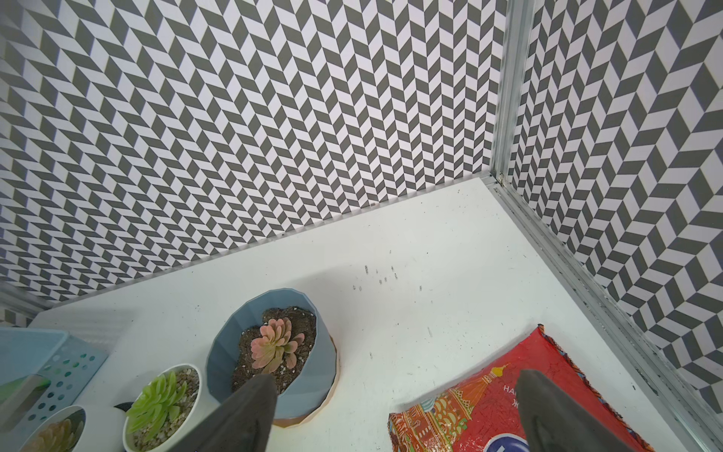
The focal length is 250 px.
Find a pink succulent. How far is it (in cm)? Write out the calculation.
Pixel: (275, 342)
Edges: (250, 347), (300, 344)
Size in pixels = sqrt((300 - 250)**2 + (347 - 344)**2) = 50 px
Physical size ~ 5.8 cm
Depth = focal length * physical size / size in pixels = 250 * 5.8 / 50 = 29.0 cm
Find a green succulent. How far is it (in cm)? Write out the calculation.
Pixel: (154, 407)
Edges: (140, 394), (175, 418)
Size in pixels = sqrt((175 - 140)**2 + (418 - 394)**2) = 42 px
Physical size ~ 4.6 cm
Depth = focal length * physical size / size in pixels = 250 * 4.6 / 42 = 27.4 cm
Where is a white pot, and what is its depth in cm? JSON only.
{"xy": [101, 434], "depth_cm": 34.3}
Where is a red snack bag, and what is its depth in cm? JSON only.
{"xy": [470, 419], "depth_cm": 28.0}
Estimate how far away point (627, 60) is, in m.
0.308
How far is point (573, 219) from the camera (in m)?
0.447
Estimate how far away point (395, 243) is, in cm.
52.3
